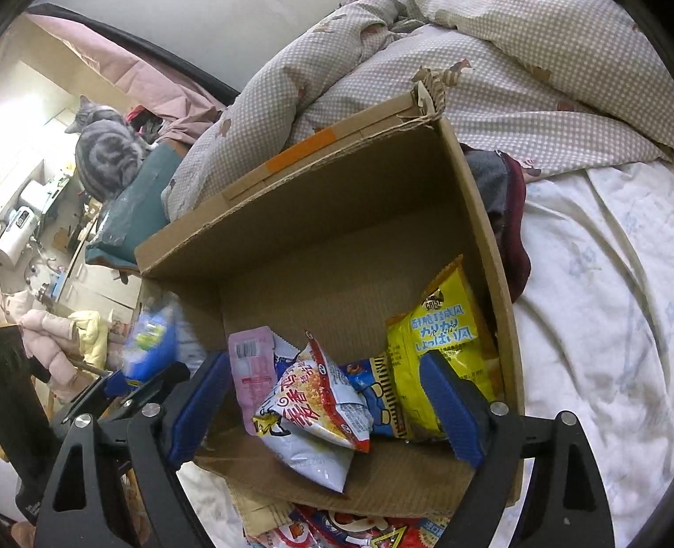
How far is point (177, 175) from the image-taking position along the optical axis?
474 millimetres

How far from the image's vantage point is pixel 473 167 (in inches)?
7.08

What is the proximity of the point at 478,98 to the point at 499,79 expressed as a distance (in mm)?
41

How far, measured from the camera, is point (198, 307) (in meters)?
0.269

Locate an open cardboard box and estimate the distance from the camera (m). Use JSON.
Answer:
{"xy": [318, 217], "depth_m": 0.188}

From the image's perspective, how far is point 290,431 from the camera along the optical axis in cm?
13.5

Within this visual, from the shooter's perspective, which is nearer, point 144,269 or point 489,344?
point 489,344

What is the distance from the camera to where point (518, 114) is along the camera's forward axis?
20.8 cm

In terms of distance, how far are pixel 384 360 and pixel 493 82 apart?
325mm

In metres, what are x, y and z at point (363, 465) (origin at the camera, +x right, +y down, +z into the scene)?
(0.019, 0.126, 0.147)

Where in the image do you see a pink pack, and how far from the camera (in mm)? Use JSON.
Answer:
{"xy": [250, 376], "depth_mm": 240}

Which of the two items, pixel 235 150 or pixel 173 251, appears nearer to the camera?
pixel 173 251

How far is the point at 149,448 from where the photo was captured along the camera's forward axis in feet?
0.156

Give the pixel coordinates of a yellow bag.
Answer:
(442, 354)

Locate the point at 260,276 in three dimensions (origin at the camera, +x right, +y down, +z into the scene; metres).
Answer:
(-0.078, 0.002, 0.271)

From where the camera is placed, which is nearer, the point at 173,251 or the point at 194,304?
the point at 173,251

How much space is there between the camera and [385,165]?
13.6 centimetres

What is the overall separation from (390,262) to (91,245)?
1.899 feet

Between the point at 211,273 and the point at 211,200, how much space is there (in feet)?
0.435

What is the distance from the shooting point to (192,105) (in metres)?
0.758
